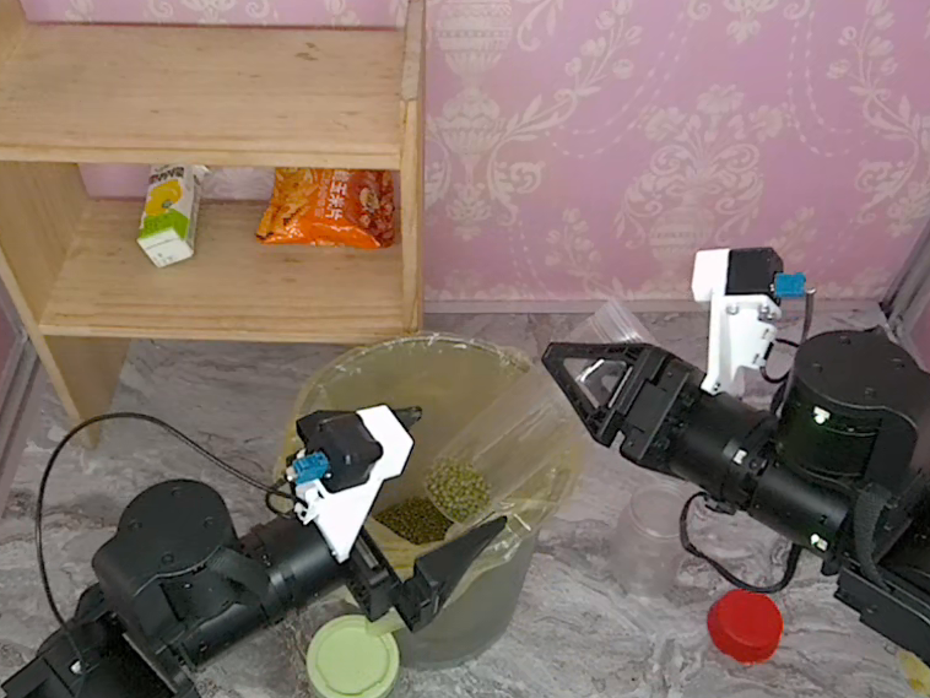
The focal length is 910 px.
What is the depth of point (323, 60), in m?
0.841
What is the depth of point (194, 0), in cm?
93.4
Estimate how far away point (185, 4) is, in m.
0.938
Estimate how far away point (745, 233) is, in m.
1.172
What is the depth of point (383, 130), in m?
0.758
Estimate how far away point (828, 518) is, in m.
0.478
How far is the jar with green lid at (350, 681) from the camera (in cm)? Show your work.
True span ≈ 7.7 cm
Opposite edges: (304, 681), (396, 681)
Span in pixels = 396 - 304 = 92 px
Depth = focal length * true span / span in pixels = 910 * 7.7 / 92 = 76.2 cm
